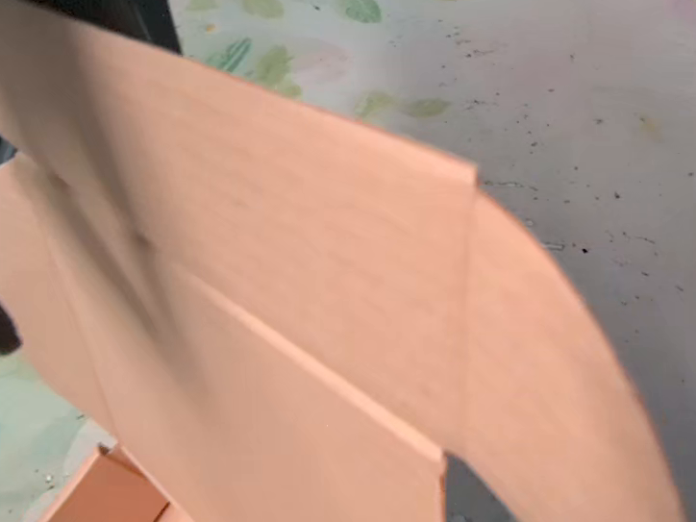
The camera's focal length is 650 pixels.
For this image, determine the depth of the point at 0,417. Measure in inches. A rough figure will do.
13 in.

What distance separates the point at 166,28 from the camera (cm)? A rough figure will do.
12 cm.

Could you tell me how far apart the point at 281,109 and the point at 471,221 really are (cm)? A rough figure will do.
3 cm.

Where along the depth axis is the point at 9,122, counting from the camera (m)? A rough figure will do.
0.14 m.

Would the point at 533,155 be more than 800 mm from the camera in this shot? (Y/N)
N.

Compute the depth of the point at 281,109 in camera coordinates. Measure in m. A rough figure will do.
0.08 m.

